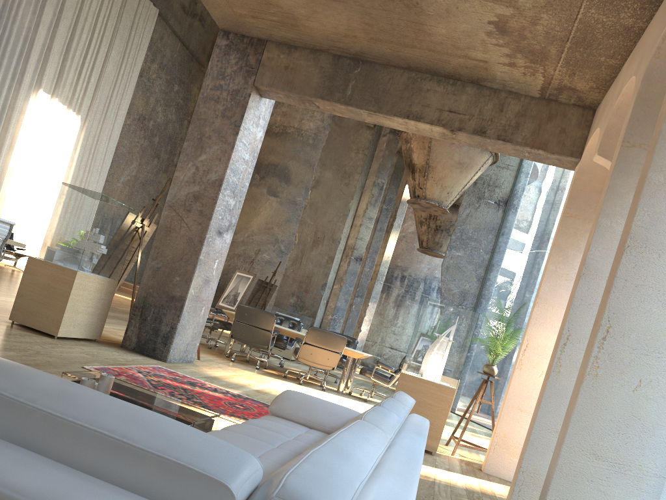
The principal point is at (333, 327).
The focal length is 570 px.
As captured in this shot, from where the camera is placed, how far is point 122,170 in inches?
731

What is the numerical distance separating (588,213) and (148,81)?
16.7 metres

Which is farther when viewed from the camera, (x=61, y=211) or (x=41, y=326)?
(x=61, y=211)

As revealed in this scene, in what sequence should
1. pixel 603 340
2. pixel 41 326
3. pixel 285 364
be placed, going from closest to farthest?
pixel 603 340
pixel 41 326
pixel 285 364

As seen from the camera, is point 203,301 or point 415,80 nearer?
point 415,80

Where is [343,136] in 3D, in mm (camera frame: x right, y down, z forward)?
(238, -4504, 13493)

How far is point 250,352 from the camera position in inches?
351

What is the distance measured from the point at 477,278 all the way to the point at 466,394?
3153cm

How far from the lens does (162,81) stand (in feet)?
62.9

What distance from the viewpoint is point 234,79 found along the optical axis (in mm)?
6562

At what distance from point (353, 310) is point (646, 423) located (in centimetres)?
1138

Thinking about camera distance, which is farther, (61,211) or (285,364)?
(61,211)

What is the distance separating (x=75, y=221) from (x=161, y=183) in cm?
2784

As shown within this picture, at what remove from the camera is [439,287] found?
769 inches

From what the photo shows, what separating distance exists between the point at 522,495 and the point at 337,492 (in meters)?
3.40

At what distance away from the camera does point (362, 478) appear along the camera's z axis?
109 centimetres

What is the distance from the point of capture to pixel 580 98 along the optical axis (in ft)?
18.6

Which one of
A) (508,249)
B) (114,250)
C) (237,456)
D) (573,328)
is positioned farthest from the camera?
(114,250)

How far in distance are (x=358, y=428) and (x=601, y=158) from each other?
14.5 ft

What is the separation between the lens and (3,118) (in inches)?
529

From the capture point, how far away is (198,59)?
20.6 metres

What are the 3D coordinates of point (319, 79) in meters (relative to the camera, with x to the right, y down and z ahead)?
(-0.16, -2.75, 6.37)

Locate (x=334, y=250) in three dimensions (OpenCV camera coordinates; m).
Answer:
(0.04, -1.80, 13.36)
